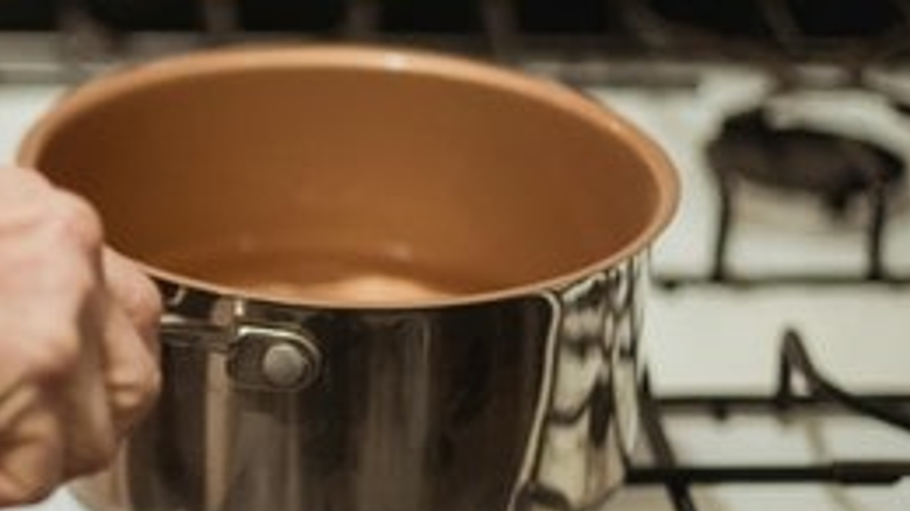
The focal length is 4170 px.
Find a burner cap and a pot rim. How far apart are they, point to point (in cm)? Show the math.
Burner cap: at (803, 159), depth ≈ 145.1 cm
Pot rim: at (376, 61), depth ≈ 128.4 cm
Offset across the image ≈ 16.6 cm
Depth offset = 145.1 − 128.4 = 16.7 cm
Total distance = √(offset across the image² + depth offset²) = √(16.6² + 16.7²) = 23.5 cm
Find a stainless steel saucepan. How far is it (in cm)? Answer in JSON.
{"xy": [365, 306], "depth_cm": 110.8}
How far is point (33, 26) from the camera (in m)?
1.573
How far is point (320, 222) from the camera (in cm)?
131.7
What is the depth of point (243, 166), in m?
1.298
